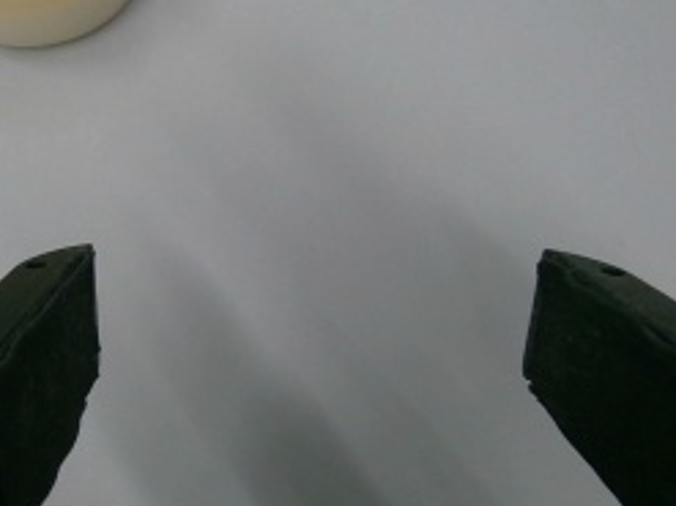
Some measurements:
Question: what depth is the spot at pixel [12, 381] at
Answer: 62 millimetres.

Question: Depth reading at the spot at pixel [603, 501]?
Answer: 139 millimetres.

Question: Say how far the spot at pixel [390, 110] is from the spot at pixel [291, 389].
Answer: 79 millimetres.

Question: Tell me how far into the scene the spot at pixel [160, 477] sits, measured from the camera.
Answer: 130 millimetres.

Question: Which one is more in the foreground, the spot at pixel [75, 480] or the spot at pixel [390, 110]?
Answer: The spot at pixel [75, 480].

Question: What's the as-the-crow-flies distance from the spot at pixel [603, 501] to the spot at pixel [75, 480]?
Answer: 116 millimetres.

